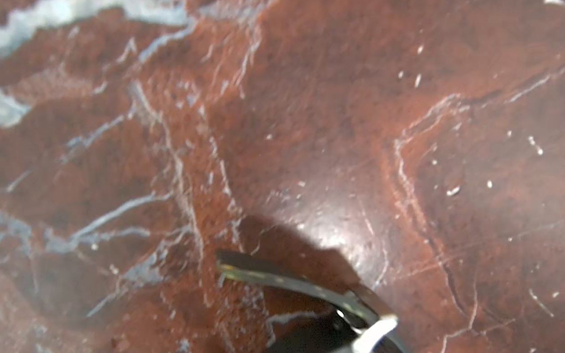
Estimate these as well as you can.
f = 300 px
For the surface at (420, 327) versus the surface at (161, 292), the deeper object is the surface at (420, 327).
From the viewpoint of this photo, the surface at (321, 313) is 0.098 m away.
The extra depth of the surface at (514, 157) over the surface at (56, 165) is 0.027 m.
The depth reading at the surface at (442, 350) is 0.111 m.
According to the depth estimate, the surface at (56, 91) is 0.074 m from the camera.
